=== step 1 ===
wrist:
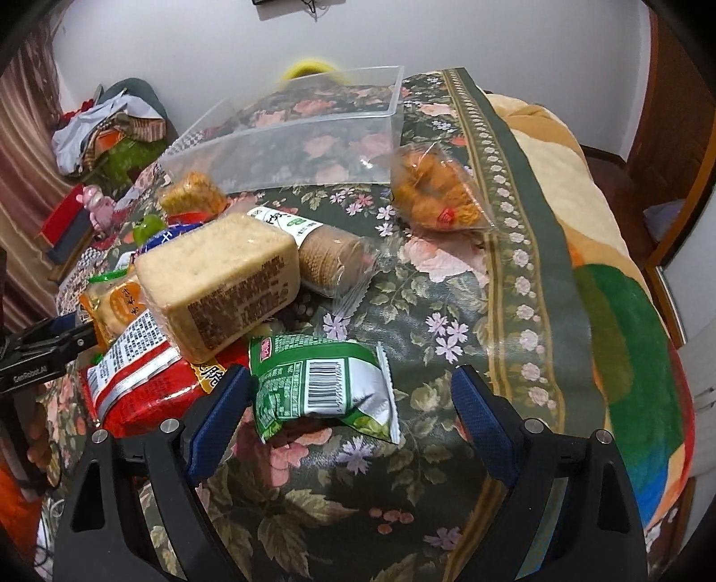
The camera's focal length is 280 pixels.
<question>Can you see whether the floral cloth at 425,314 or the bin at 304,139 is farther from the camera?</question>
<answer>The bin</answer>
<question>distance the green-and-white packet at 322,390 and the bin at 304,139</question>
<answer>186 mm</answer>
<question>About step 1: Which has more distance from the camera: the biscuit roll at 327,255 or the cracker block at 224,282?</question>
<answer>The biscuit roll</answer>
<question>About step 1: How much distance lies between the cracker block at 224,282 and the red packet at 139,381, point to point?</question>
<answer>70 mm</answer>
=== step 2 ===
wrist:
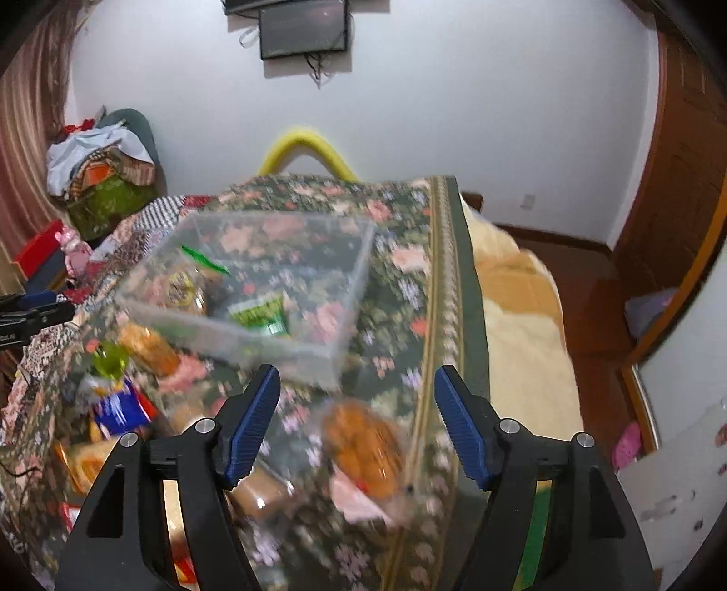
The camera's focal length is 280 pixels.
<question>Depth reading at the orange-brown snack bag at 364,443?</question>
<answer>150 mm</answer>
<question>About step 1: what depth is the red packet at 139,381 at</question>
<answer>102 mm</answer>
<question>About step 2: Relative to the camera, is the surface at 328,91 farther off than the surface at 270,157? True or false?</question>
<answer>False</answer>
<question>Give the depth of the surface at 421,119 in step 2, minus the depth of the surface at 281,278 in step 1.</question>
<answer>954 mm</answer>
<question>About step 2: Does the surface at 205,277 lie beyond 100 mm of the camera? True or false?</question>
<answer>True</answer>
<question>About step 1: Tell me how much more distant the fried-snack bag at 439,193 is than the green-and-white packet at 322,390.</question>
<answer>51 mm</answer>
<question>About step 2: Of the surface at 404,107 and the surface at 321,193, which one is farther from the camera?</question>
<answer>The surface at 404,107</answer>
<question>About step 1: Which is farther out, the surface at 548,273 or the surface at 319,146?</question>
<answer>The surface at 319,146</answer>
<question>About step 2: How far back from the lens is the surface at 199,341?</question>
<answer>222 mm</answer>
